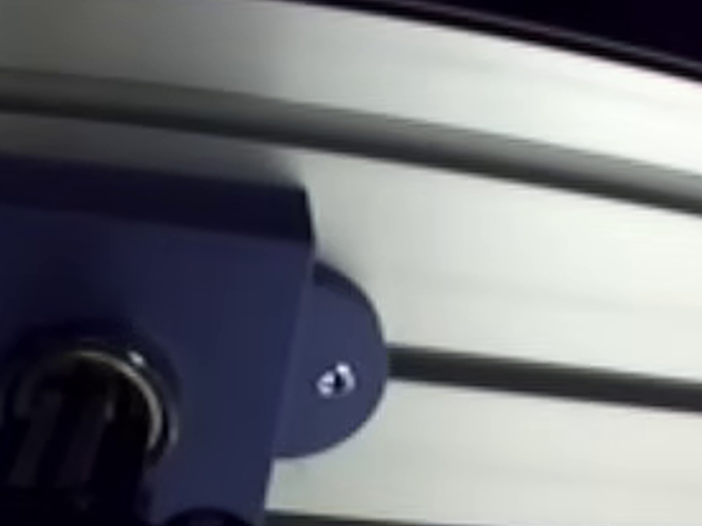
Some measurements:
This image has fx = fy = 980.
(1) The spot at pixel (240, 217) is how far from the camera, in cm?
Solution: roughly 17.6 cm
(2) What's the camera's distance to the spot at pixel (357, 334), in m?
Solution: roughly 0.198 m
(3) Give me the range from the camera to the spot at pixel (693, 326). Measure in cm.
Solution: roughly 21.7 cm
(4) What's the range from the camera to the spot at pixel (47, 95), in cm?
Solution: roughly 18.3 cm
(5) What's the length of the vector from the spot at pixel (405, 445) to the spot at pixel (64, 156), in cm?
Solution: roughly 10.1 cm
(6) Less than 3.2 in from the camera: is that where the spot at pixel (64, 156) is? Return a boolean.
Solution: false
